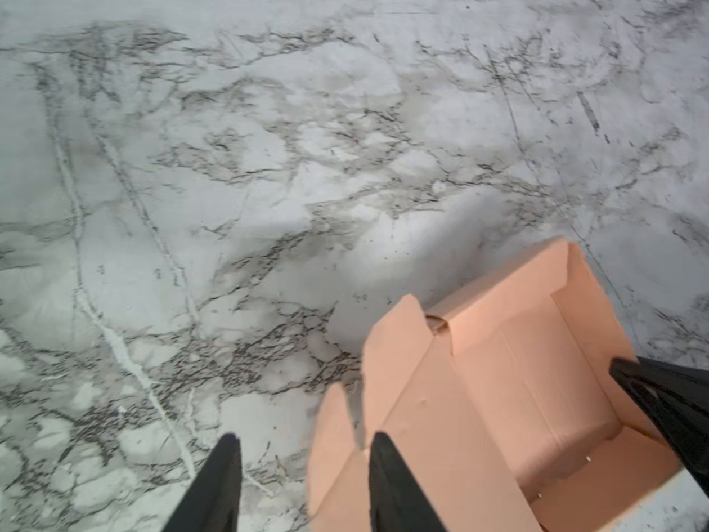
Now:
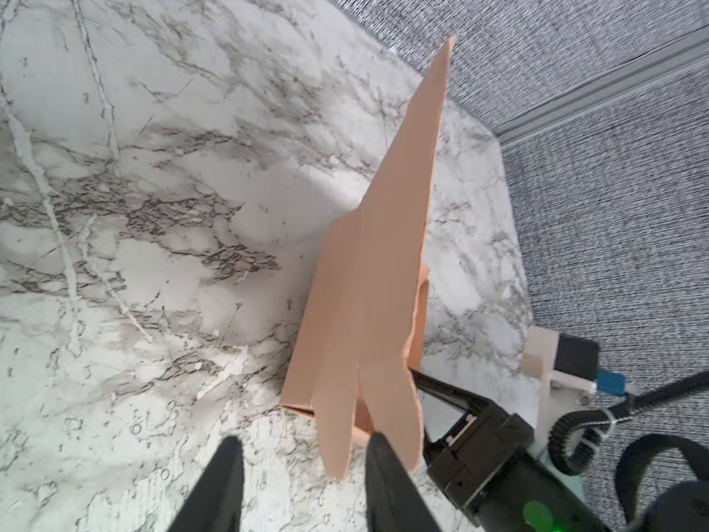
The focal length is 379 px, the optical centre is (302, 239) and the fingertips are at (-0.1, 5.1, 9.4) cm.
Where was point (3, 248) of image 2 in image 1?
[129, 454]
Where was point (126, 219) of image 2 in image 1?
[221, 379]
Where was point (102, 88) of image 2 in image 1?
[168, 255]
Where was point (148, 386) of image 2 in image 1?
out of view
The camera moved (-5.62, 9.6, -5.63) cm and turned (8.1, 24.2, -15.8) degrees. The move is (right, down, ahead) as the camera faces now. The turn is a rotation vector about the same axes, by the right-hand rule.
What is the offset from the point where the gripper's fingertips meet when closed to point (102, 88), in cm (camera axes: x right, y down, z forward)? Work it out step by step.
Same point in image 1: (168, 255)
Lens distortion: small
Without the rotation = (168, 255) rotated by (-8.1, -24.2, 15.8) degrees = (-68, 246)
Parallax in x = -68 - 102 = -170 px
Pixels from centre = -68 - 302 = -370 px
Depth = (focal length · move right - pixels from centre · move ahead) / parallax = (379 · (-5.62) - (-370) · (-5.63)) / (-170) = (-2129.98 - 2083.1) / (-170) = -4213.08 / (-170) = 24.8 cm
Right of the camera ≈ -13.2 cm
Down from the camera ≈ -9.3 cm
Offset = (right, down, depth) - fingertips = (-13.2, -9.3, 24.8) - (-0.1, 5.1, 9.4) = (-13.1, -14.4, 15.4) cm
Would the fingertips close on that exact spot? no
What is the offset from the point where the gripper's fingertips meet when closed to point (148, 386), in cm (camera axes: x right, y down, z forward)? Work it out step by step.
Same point in image 1: out of view, so can't triangulate
Depth by eye ≈ 22.6 cm
Right of the camera ≈ -9.2 cm
Down from the camera ≈ 8.2 cm
Offset = (right, down, depth) - fingertips = (-9.2, 8.2, 22.6) - (-0.1, 5.1, 9.4) = (-9.1, 3.1, 13.2) cm
Would the fingertips close on that exact spot? no
